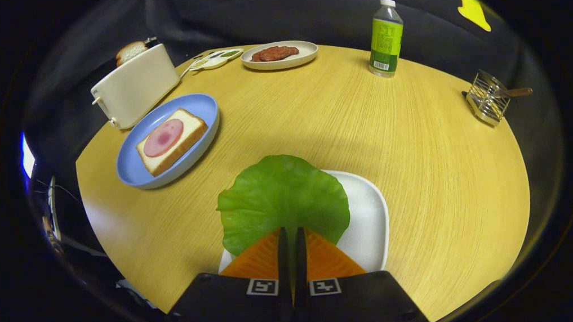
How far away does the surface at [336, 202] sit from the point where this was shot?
roughly 14.8 cm
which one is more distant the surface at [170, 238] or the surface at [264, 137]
the surface at [264, 137]
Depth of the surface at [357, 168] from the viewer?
roughly 18.8 cm
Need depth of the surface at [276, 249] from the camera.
roughly 10.8 cm
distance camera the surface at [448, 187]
roughly 15.0 cm
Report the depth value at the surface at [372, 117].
roughly 23.5 cm
